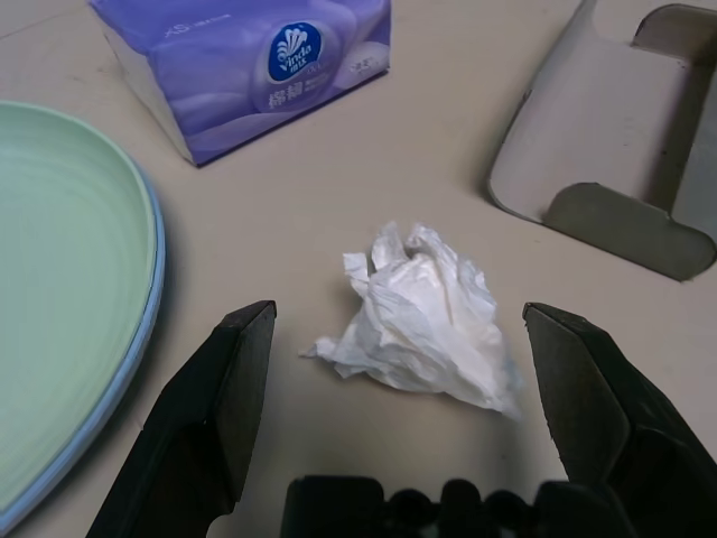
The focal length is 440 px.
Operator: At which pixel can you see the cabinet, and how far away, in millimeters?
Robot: I'd need a view that shows the cabinet, and this one doesn't.
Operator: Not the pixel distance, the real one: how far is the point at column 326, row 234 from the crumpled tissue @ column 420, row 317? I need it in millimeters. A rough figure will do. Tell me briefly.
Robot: Roughly 72 millimetres in a straight line.
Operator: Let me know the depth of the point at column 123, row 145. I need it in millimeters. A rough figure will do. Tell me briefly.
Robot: The point at column 123, row 145 sits about 214 millimetres away.
